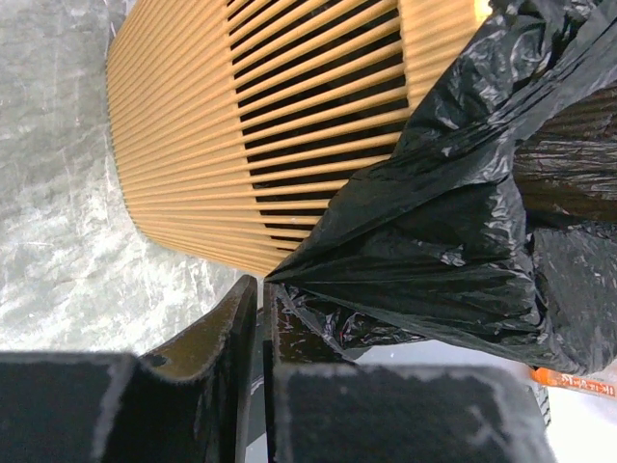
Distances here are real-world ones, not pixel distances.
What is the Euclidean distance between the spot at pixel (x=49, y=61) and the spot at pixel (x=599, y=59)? ~324 millimeters
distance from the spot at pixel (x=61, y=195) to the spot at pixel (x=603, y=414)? It's about 1066 millimeters.
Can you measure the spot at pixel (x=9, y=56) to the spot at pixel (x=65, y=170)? My estimate is 83 millimeters.
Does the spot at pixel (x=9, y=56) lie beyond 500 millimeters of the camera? no
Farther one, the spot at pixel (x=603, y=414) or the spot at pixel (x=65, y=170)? Looks like the spot at pixel (x=603, y=414).
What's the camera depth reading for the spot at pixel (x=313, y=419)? It's about 31 millimeters away.
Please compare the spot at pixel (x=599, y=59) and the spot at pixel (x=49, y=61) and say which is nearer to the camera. The spot at pixel (x=599, y=59) is closer to the camera.
